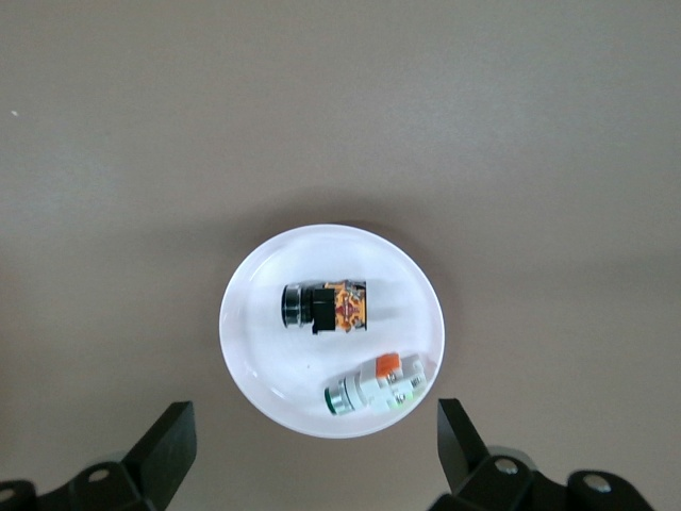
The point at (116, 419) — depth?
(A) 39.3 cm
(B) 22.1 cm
(A)
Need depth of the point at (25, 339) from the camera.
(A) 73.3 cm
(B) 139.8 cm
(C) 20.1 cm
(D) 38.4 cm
(D)
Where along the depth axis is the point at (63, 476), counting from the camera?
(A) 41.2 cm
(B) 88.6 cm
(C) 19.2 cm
(A)
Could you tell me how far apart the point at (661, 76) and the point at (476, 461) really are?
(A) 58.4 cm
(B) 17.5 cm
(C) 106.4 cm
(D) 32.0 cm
(D)
